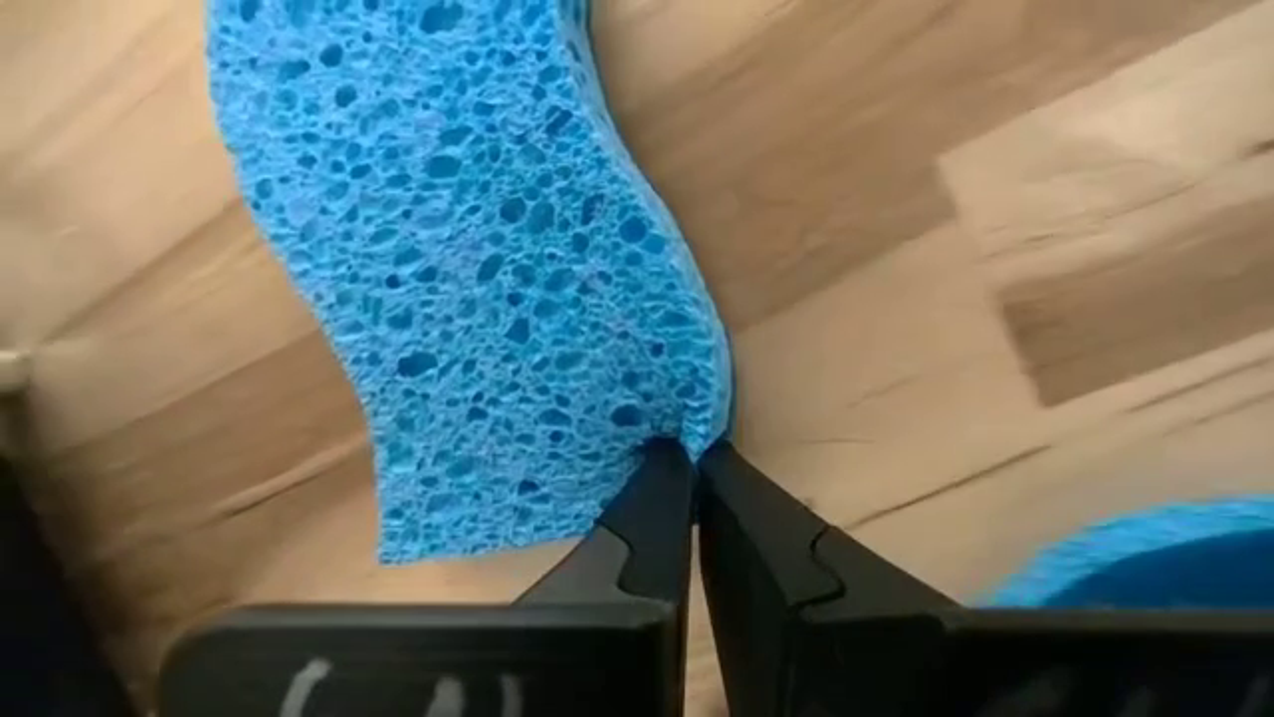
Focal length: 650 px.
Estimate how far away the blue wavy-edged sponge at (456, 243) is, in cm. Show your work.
Physical size ≈ 6.1 cm
Edges: (307, 300), (639, 174)
Apparent size = √((639 - 307)² + (300 - 174)²) = 355 px
Depth = focal length · physical size / apparent size = 650 · 6.1 / 355 = 11.2 cm
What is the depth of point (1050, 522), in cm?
10.7
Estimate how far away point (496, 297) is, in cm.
10.6
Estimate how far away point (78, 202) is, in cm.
13.8
